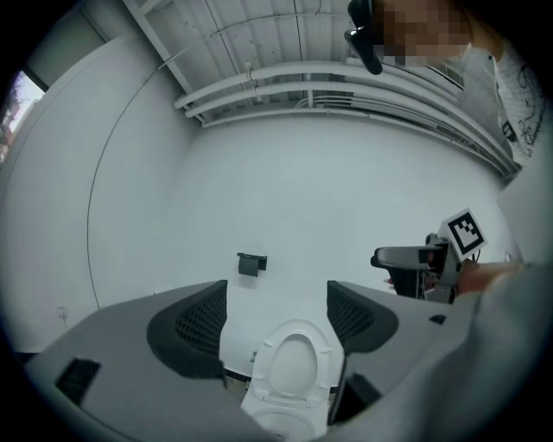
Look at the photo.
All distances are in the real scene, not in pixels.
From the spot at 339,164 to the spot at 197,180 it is 130.7 centimetres.
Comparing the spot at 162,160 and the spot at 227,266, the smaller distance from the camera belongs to the spot at 227,266.
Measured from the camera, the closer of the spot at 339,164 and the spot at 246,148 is the spot at 339,164.
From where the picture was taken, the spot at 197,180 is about 115.5 centimetres away.
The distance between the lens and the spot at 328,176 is 92.9 centimetres.
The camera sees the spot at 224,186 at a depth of 106.9 centimetres.
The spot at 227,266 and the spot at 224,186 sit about 66.0 centimetres from each other.
